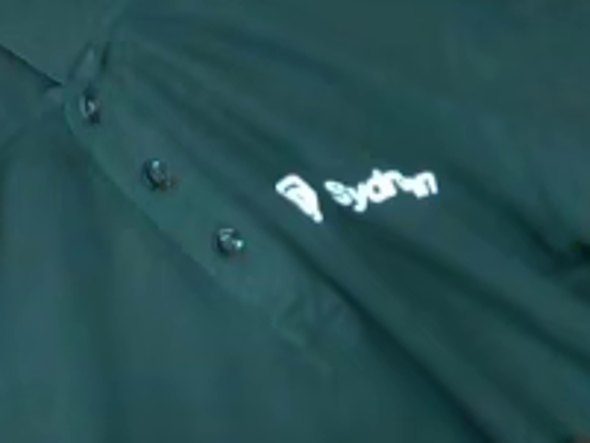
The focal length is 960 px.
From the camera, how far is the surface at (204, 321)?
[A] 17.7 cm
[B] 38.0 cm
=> B
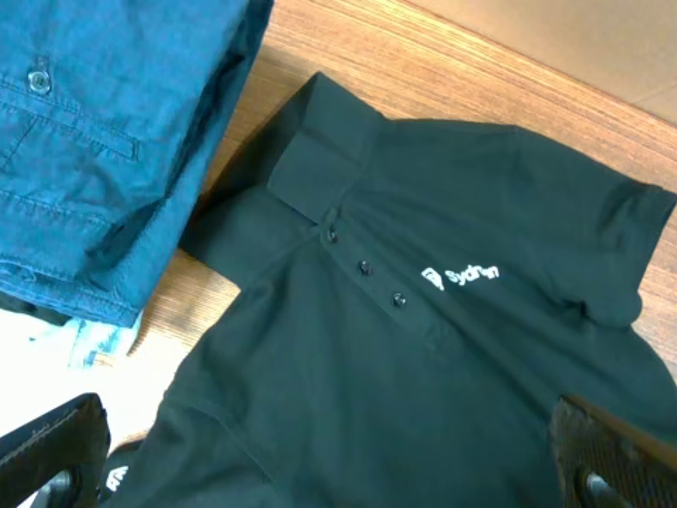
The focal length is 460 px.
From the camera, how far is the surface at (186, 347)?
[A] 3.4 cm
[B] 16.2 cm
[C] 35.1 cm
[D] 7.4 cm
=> C
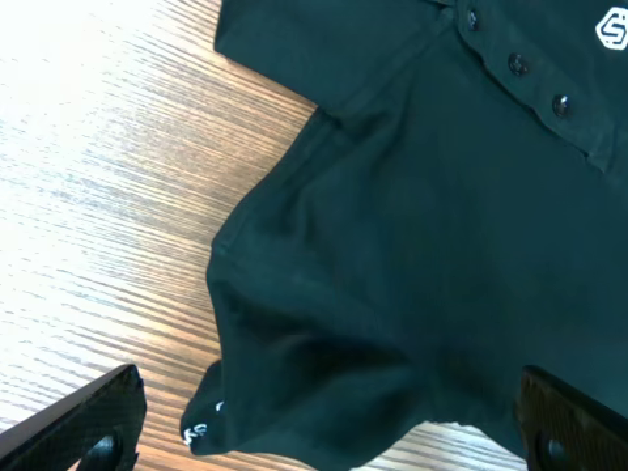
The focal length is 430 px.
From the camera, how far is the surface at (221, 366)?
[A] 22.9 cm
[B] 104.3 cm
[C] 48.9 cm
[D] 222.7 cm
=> A
